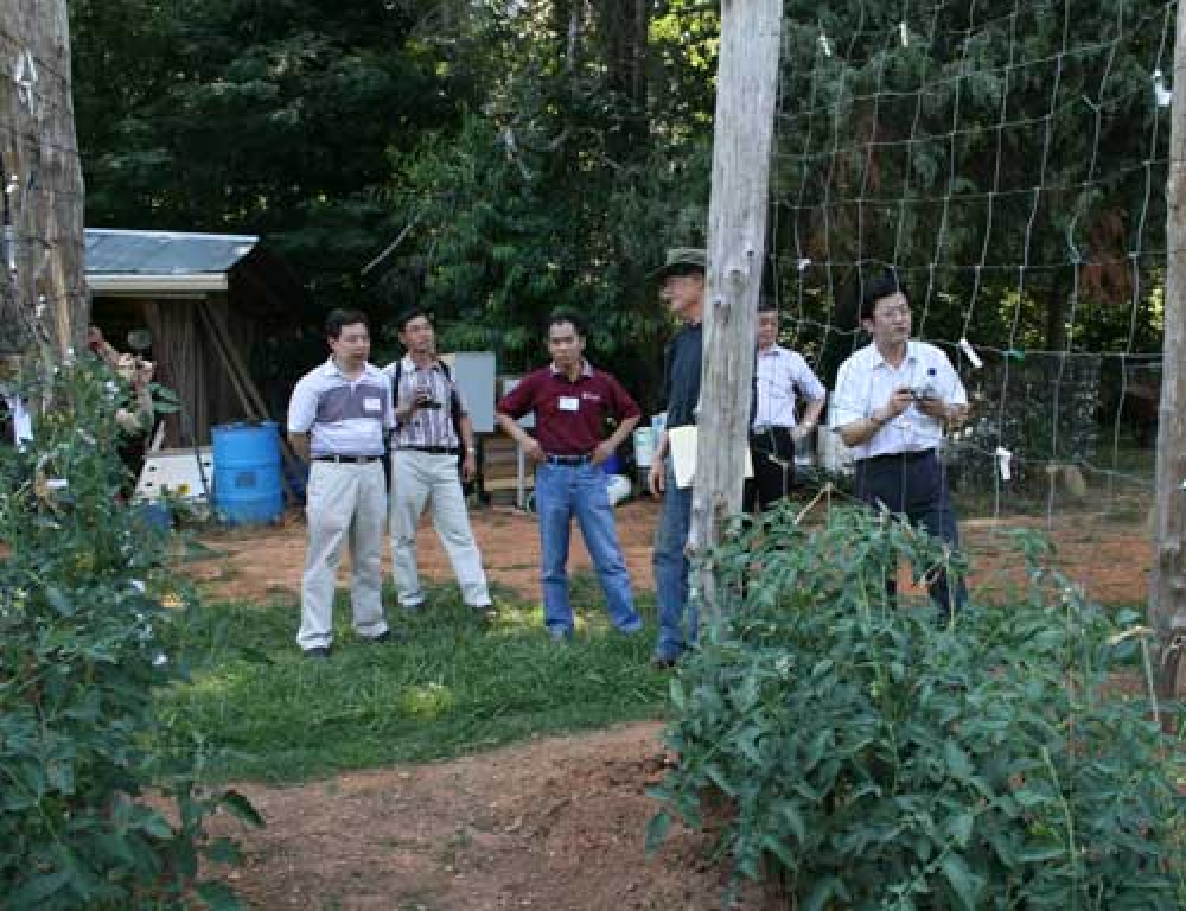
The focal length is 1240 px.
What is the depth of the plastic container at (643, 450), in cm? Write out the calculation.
Opposite edges: (642, 426), (645, 469)
Physical size: about 39.0 cm
Size in pixels = sqrt((645 - 642)^2 + (469 - 426)^2) = 43 px
Distance = focal length * physical size / size in pixels = 1240 * 39.0 / 43 = 1124.7 cm
